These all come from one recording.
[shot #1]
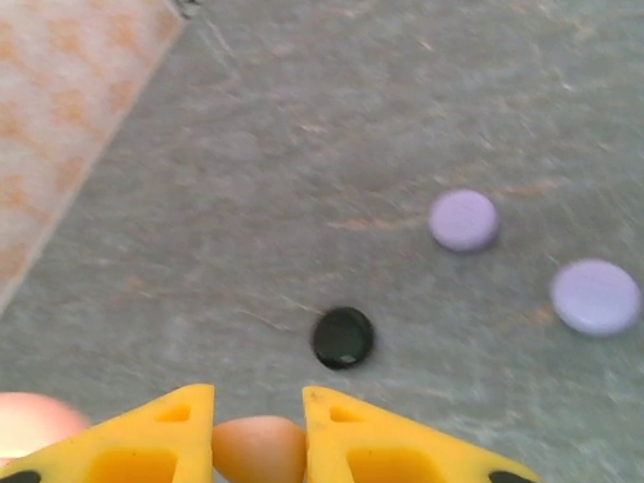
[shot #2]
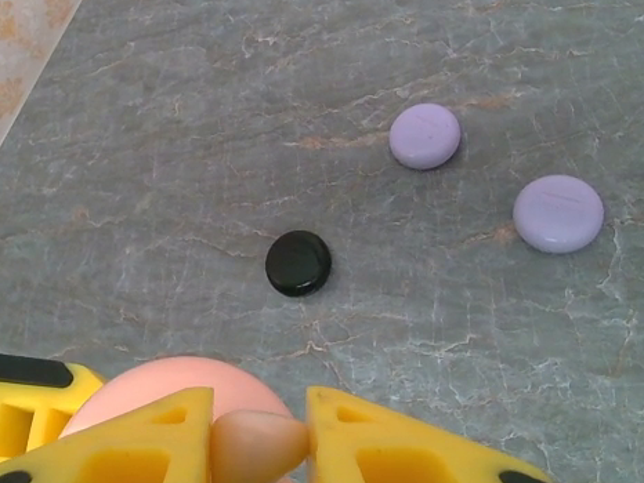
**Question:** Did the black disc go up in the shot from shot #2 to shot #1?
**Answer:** No.

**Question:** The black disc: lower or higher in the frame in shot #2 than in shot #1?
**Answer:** Higher.

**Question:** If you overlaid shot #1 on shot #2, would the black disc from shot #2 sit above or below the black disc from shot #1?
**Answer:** Above.

